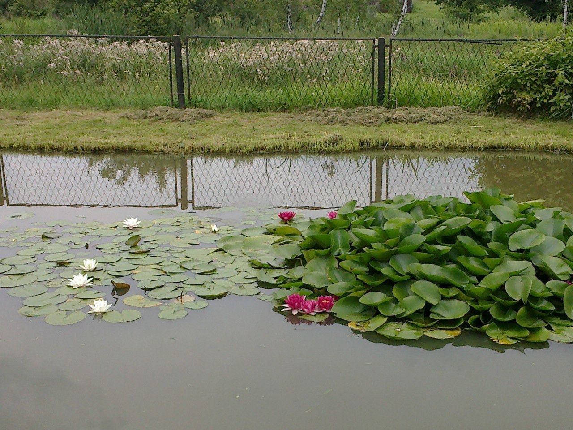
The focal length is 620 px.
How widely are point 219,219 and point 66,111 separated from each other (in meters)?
4.94

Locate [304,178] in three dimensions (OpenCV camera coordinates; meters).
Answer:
(0.15, -0.30, 5.13)

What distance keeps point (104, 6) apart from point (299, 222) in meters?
14.0

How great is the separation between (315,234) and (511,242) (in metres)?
0.92

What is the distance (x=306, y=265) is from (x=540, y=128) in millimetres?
4904

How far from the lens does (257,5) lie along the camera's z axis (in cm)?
1873

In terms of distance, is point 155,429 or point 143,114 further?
point 143,114

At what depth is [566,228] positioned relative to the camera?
9.90 feet

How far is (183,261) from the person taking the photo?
3.19 metres

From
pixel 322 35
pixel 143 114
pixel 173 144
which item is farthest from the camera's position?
pixel 322 35

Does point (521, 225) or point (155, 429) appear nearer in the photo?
point (155, 429)

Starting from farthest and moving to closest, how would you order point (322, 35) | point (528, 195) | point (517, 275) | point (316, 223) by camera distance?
1. point (322, 35)
2. point (528, 195)
3. point (316, 223)
4. point (517, 275)

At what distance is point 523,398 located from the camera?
2.10m

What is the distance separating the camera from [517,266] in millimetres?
2646

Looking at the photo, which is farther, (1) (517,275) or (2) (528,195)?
(2) (528,195)

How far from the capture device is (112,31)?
41.0ft

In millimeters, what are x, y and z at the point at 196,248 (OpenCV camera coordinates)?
(-489, 184, 3404)

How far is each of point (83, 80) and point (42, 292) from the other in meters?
7.06

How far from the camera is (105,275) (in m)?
3.05

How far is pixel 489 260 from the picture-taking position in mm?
2709

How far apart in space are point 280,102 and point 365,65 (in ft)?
6.56

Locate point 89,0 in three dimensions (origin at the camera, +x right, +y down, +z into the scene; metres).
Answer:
(-6.01, -6.55, 19.09)

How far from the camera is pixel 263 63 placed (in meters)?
9.16
